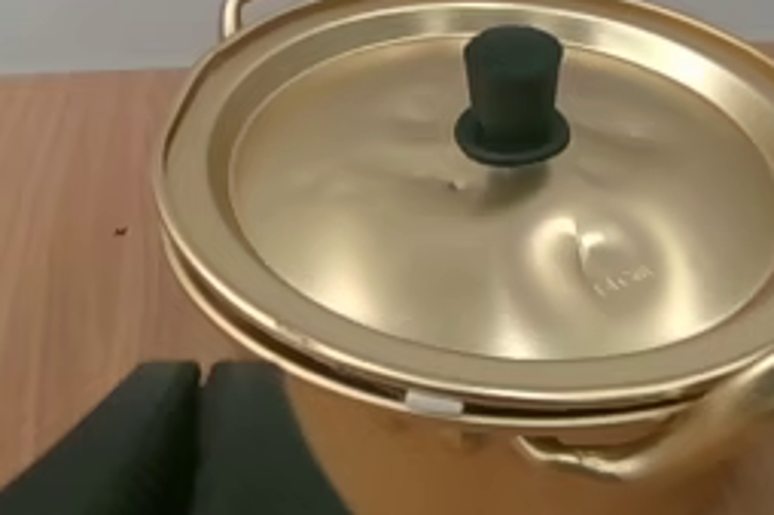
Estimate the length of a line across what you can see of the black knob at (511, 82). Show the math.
Actual size ≈ 3.3 cm
Opposite edges: (511, 25), (511, 166)
Size in the image = 166 - 25 = 141 px
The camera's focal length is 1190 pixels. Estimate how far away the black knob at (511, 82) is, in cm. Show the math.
Distance = focal length × actual size / size in the image = 1190 × 3.3 / 141 = 27.9 cm
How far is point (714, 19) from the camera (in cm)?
50.3
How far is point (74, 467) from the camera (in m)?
0.094
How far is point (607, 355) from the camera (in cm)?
23.4
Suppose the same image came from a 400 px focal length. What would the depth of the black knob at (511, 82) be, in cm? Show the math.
Distance = focal length × actual size / size in the image = 400 × 3.3 / 141 = 9.4 cm
